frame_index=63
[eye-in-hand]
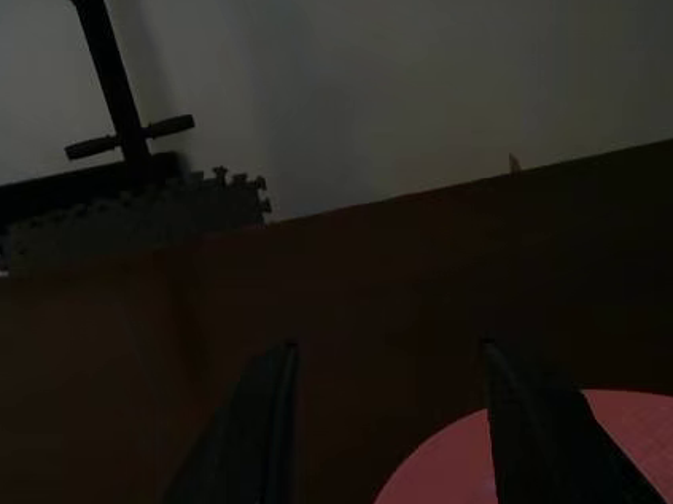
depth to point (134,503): 0.291 m
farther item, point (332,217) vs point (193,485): Point (332,217)
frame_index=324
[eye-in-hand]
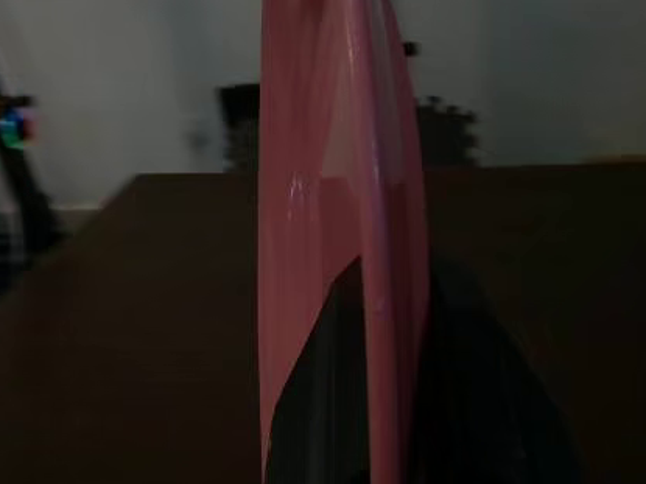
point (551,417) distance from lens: 0.072 m
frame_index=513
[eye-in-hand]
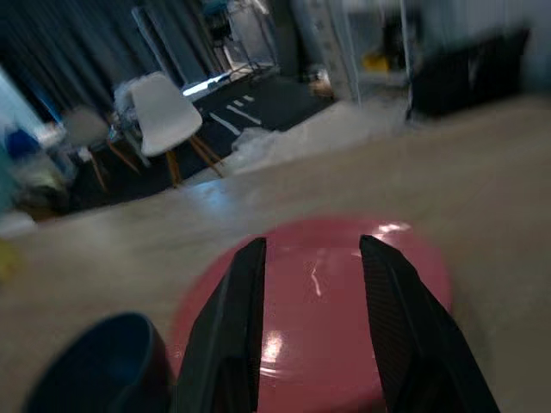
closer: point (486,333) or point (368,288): Point (368,288)
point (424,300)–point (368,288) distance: 0.025 m
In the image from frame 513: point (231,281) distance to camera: 0.080 m
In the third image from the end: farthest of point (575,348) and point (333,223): Point (333,223)
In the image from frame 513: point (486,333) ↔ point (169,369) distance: 0.193 m
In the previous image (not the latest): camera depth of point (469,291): 0.087 m
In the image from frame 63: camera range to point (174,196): 1.193 m
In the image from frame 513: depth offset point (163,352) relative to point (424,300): 0.141 m
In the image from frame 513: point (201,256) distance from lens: 0.385 m
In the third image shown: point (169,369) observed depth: 0.216 m
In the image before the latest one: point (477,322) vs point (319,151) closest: Point (477,322)
